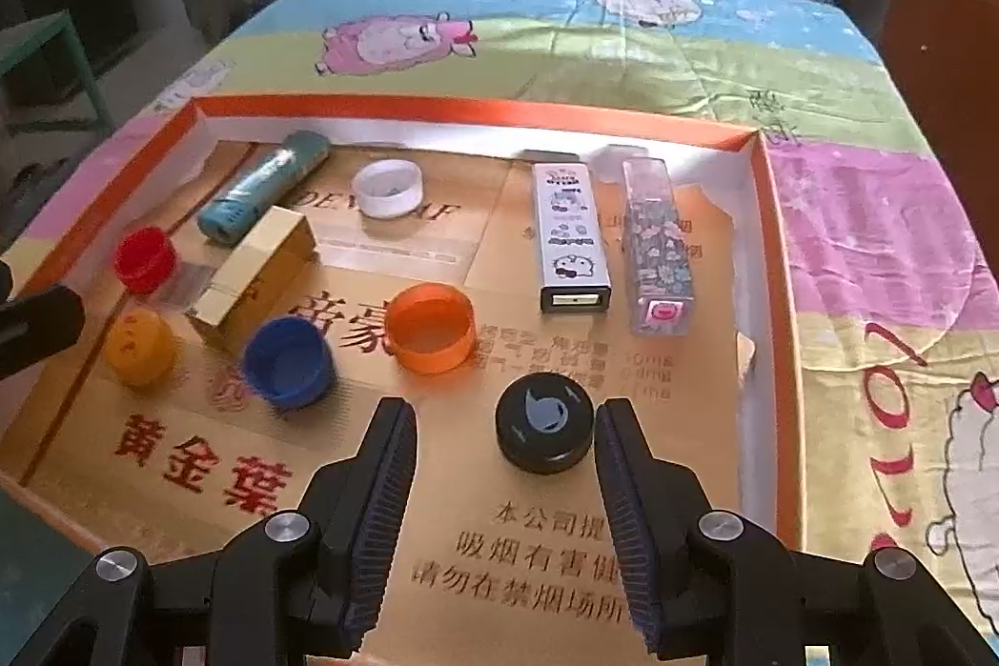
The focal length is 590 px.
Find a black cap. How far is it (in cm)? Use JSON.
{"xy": [543, 423], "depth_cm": 16.6}
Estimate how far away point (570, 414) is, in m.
0.167
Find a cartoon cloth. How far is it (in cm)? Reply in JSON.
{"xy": [882, 217], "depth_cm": 24.4}
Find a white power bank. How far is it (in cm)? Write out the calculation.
Location: (572, 236)
Edges: (538, 240), (600, 236)
Size in pixels = sqrt((600 - 538)^2 + (240 - 236)^2) = 62 px
Actual size ≈ 2.4 cm
Distance from the camera = focal length * actual size / size in pixels = 590 * 2.4 / 62 = 22.8 cm
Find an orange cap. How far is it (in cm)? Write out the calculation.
Location: (431, 325)
Edges: (421, 283), (440, 375)
Size in pixels = sqrt((440 - 421)^2 + (375 - 283)^2) = 94 px
Actual size ≈ 3.2 cm
Distance from the camera = focal length * actual size / size in pixels = 590 * 3.2 / 94 = 20.1 cm
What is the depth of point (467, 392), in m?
0.188
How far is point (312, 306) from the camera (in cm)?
21.4
